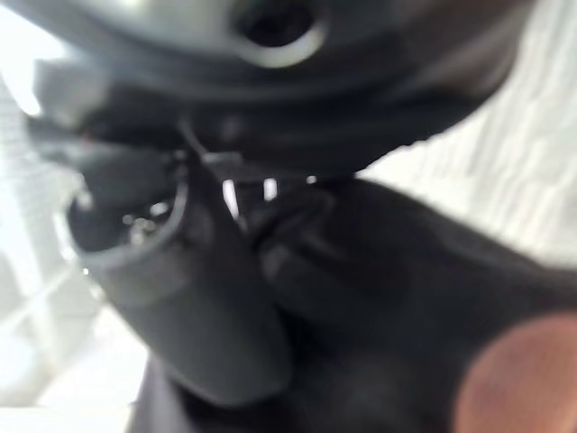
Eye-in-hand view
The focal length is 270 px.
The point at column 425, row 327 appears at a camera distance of eight centimetres.
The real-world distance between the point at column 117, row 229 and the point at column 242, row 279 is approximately three centimetres.
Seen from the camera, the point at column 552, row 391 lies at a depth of seven centimetres.
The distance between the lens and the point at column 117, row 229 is six centimetres.
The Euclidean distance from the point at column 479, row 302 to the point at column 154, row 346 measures nine centimetres.
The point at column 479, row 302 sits eight centimetres from the camera.
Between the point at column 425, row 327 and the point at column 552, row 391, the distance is three centimetres.
